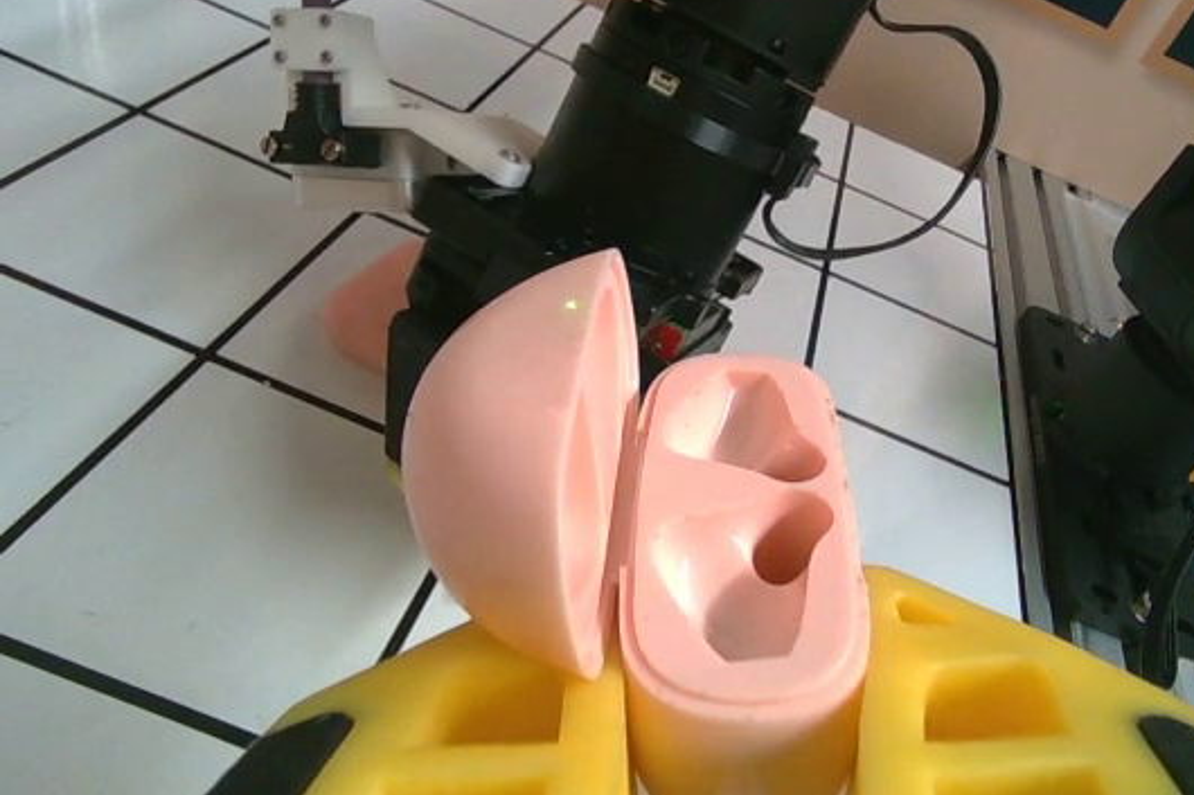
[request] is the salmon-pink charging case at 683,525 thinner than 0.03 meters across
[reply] No.
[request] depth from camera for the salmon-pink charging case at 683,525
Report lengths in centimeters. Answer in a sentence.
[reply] Measured from the camera, the salmon-pink charging case at 683,525 is 8 centimeters away.
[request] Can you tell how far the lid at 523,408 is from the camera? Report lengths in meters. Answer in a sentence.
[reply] The range from the camera to the lid at 523,408 is 0.07 meters.
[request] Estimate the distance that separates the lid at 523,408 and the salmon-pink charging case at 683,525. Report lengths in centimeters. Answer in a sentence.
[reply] A string stretched from the lid at 523,408 to the salmon-pink charging case at 683,525 would measure 2 centimeters.
